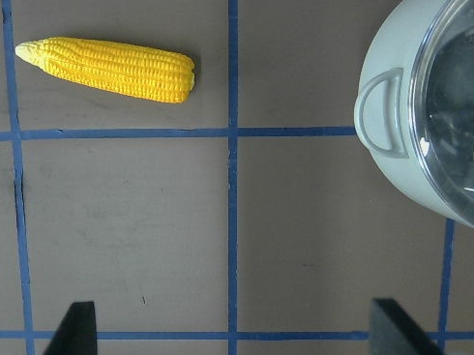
depth to the corn	44 cm.
object width the corn	5 cm.
the corn span	19 cm.
